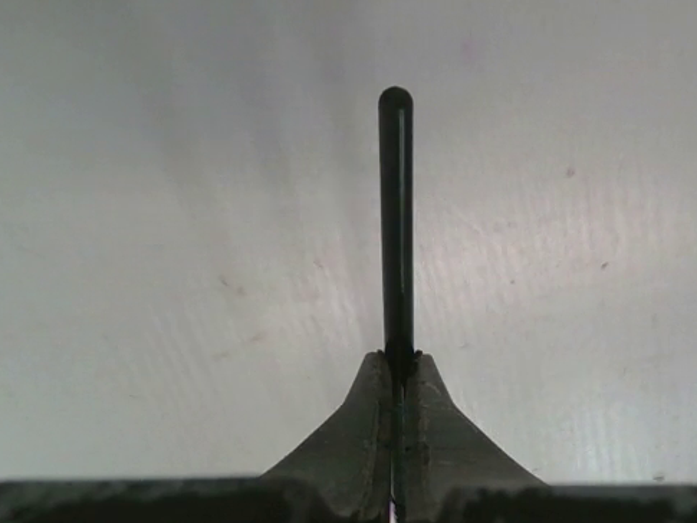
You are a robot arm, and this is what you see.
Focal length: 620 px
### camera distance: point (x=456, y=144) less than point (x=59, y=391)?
Yes

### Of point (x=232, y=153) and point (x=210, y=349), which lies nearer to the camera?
Point (x=232, y=153)

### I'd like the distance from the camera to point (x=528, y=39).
17.5 cm

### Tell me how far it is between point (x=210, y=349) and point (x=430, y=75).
11.8 cm

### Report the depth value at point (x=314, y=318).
21.5 cm

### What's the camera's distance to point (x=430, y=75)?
18.0 cm

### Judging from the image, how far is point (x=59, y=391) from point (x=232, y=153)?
11.1 cm

